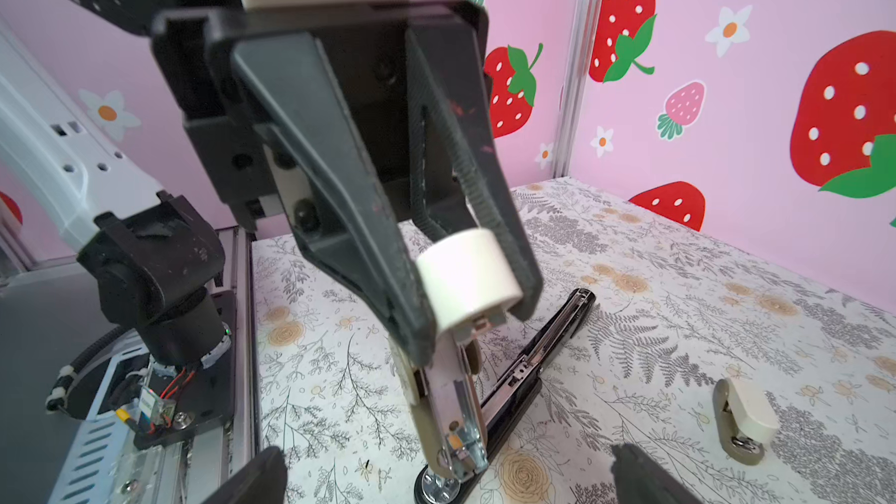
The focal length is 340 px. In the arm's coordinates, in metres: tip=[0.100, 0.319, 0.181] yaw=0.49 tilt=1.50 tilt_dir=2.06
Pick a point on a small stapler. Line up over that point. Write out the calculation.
Small stapler: at (748, 423)
Going straight down, the gripper lands at: (446, 465)
Error right in the picture ~ 0.234 m
Error up in the picture ~ 0.111 m
Picture right, in the arm's axes = (cos(yaw), sin(yaw)) = (cos(0.49), sin(0.49)) = (0.882, 0.471)
Picture up, in the arm's axes = (-sin(yaw), cos(yaw)) = (-0.471, 0.882)
Move = error right * picture right + error up * picture up = 0.234 * (0.882, 0.471) + 0.111 * (-0.471, 0.882) = (0.154, 0.208) m
New position = tip + move = (0.100, 0.319) + (0.154, 0.208) = (0.254, 0.527) m
Length of the move = sqrt(0.154**2 + 0.208**2) = 0.259 m
Already lined up (within 0.02 m)? 0.259 >= 0.02, so no
